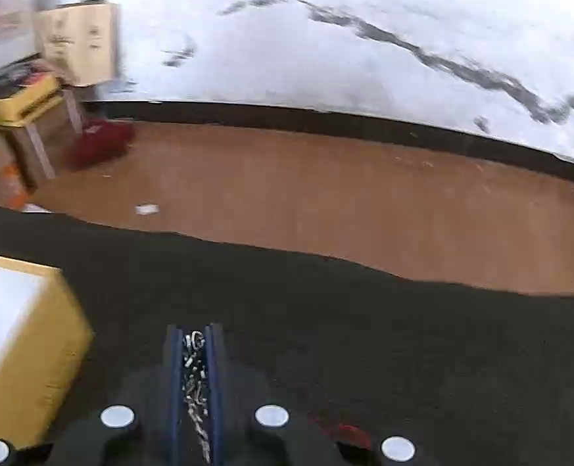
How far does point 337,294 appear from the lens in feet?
1.471

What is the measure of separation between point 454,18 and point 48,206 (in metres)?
1.603

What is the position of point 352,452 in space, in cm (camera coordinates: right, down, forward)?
(1.6, 4.6, 7.7)

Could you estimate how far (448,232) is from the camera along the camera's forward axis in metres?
1.223

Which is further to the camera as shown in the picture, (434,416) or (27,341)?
(434,416)

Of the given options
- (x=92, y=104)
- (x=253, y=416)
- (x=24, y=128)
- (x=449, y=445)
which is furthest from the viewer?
(x=92, y=104)

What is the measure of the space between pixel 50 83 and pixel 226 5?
2.306 ft

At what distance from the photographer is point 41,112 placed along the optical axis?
3.937 ft

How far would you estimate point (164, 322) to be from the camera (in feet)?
1.344

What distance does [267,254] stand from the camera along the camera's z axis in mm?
490

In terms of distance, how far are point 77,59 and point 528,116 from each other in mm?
1791

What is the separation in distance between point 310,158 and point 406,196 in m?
0.383

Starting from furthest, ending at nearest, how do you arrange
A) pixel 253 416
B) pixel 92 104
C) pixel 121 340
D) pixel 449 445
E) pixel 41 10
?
1. pixel 92 104
2. pixel 41 10
3. pixel 121 340
4. pixel 449 445
5. pixel 253 416

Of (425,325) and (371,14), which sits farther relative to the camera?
(371,14)

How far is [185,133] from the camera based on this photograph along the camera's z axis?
1.603 metres

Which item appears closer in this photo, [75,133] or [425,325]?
[425,325]

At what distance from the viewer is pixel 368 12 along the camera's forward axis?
4.097ft

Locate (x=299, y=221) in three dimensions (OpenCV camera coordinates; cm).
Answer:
(3.8, -3.4, 122.8)

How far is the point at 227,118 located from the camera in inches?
63.43

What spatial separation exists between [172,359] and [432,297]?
408 millimetres

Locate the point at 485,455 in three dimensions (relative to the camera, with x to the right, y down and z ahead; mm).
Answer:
(203, 205, 310)

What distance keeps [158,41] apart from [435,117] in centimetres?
112.3

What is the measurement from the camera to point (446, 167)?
1.477 metres
